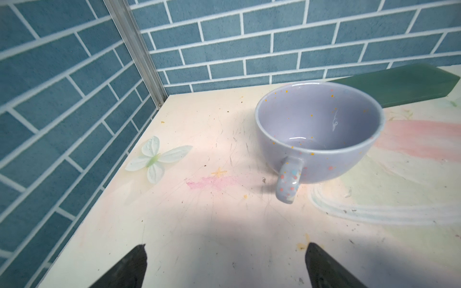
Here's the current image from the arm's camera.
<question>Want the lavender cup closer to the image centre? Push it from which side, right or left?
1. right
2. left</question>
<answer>1</answer>
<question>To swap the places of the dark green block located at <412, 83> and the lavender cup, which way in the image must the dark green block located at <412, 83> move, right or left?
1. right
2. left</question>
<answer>2</answer>
